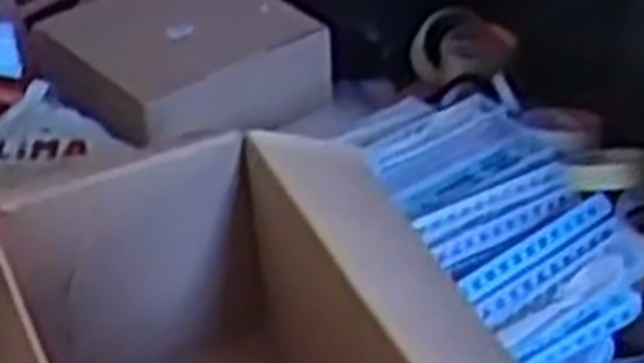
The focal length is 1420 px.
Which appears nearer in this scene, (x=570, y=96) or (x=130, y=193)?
(x=130, y=193)

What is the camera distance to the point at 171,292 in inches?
44.57

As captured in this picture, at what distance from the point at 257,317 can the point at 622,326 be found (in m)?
0.319

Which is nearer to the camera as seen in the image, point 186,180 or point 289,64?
point 186,180

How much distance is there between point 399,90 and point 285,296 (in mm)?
587

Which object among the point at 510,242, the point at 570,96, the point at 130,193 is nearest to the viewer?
the point at 130,193

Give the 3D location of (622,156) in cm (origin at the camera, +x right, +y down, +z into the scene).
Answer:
(27.8, -2.3, 135.1)

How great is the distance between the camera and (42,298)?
109.0 cm

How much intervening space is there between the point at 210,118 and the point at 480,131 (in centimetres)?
33.1

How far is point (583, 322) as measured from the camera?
123.1 cm

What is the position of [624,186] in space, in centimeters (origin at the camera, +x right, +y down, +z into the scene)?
(27.6, 0.5, 133.3)

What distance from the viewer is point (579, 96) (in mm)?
1462

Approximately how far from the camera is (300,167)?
1.030 meters

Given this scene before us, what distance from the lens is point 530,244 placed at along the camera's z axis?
127.0cm

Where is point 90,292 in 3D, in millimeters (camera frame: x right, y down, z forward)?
(-182, 88, 1108)

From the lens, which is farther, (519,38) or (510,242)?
(519,38)

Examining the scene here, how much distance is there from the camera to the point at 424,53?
65.52 inches

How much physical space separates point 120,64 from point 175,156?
480 mm

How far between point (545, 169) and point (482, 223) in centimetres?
10.3

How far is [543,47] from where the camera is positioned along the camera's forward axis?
5.032 ft

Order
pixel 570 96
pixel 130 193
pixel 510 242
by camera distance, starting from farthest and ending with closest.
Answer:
pixel 570 96, pixel 510 242, pixel 130 193

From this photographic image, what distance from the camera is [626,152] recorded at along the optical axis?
4.428 feet

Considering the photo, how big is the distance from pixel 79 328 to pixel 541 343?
0.393 metres
